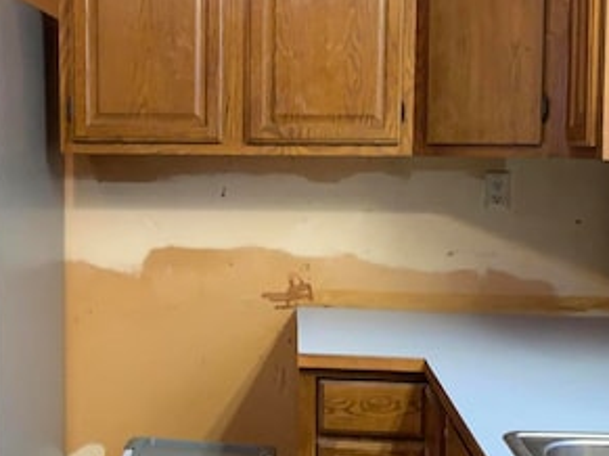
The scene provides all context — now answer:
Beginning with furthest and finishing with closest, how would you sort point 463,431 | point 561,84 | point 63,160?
point 63,160 > point 561,84 > point 463,431

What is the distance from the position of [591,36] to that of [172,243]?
1.31 meters

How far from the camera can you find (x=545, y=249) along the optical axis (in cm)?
259

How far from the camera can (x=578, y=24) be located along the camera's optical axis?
187 centimetres

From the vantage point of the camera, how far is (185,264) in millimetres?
2547

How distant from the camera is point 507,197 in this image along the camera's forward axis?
2.57 meters

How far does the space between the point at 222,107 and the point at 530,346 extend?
38.2 inches

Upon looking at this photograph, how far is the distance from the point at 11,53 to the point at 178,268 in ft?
2.89

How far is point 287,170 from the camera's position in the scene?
2.53m

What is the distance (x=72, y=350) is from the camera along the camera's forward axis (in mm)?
2542

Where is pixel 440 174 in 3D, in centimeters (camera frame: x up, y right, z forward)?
(16, 40, 256)

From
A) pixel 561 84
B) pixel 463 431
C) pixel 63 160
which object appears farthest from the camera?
pixel 63 160

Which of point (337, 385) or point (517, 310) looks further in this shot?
point (517, 310)

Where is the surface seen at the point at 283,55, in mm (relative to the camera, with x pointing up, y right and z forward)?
(443, -56, 2167)

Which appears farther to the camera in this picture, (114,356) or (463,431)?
(114,356)

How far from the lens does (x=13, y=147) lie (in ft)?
6.37

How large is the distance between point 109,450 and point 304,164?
1.06 meters

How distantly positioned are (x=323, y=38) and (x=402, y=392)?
2.94 feet

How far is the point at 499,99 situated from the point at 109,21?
0.99 meters

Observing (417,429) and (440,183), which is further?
(440,183)

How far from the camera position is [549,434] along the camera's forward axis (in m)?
1.48

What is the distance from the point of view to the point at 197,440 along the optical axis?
259 cm

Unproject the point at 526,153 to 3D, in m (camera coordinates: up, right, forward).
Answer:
(0.18, 0.52, 2.07)
